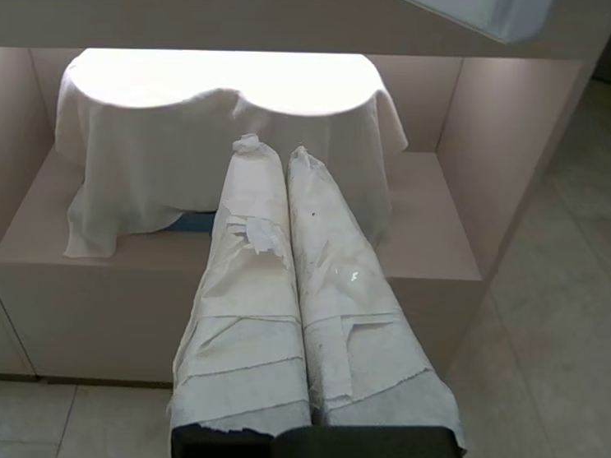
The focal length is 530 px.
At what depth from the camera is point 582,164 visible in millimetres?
1844

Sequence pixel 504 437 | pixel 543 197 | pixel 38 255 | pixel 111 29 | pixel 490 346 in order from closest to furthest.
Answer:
pixel 111 29 → pixel 38 255 → pixel 504 437 → pixel 490 346 → pixel 543 197

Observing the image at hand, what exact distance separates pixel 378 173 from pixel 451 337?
1.159ft

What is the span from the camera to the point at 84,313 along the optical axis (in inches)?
37.08

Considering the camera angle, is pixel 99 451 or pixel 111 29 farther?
pixel 99 451

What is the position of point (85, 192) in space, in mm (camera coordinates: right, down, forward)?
(-358, -59, 833)

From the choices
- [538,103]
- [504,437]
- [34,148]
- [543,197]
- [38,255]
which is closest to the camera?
[538,103]

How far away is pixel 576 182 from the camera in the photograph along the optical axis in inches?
70.00

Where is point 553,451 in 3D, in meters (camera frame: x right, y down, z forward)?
(0.493, 0.447, 1.165)

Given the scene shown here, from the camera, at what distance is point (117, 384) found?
1138mm

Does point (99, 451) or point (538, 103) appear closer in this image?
point (538, 103)

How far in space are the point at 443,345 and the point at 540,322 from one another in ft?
1.54

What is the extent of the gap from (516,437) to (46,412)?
3.199 ft

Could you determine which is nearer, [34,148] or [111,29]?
[111,29]

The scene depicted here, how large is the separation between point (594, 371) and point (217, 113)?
3.467ft

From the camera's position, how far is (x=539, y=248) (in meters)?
1.56

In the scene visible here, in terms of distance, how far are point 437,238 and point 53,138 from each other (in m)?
0.79

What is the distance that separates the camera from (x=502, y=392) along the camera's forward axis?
123.9 centimetres

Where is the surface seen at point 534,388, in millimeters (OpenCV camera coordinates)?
(493, 347, 1257)

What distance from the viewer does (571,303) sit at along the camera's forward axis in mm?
1439

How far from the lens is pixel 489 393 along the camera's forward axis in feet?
4.05

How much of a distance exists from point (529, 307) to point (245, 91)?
975mm

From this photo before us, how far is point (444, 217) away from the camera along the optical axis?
39.65 inches
